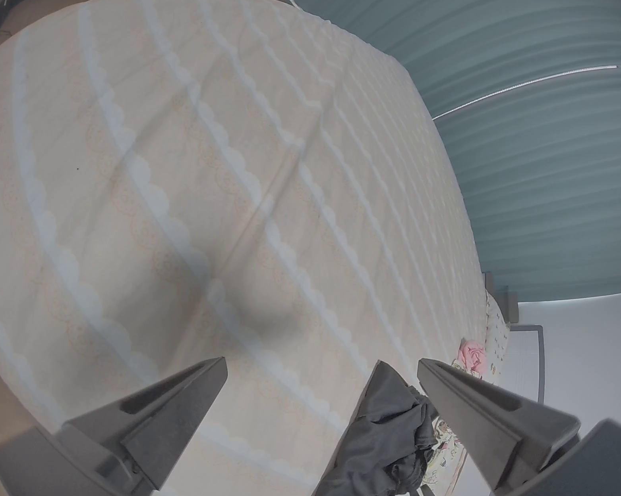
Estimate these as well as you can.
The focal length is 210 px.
Input: The point at (410, 240) vs the point at (231, 169): is the first one nearer the camera?
Output: No.
Input: Is distance camera to the point at (136, 209) smaller than 4.9 cm?
Output: No.
Input: Find the depth of the point at (482, 164).
Output: 106.4 cm.
Input: How far is the point at (231, 169) from the point at (482, 164)?
Output: 158.0 cm.
